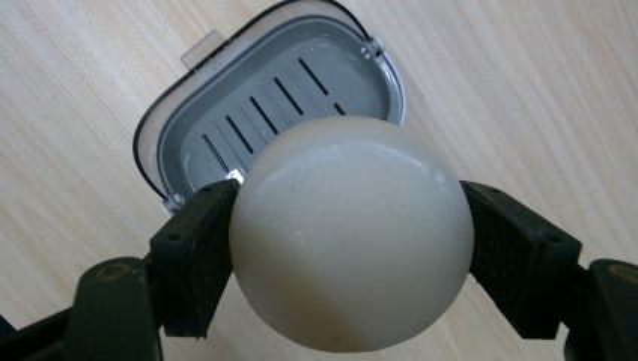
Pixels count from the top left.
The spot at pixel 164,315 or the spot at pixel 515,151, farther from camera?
spot at pixel 515,151
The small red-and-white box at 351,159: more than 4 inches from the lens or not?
Not in the image.
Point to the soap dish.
249,113
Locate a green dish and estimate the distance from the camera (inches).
No green dish in this image.
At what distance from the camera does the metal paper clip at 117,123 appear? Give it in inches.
No metal paper clip visible.
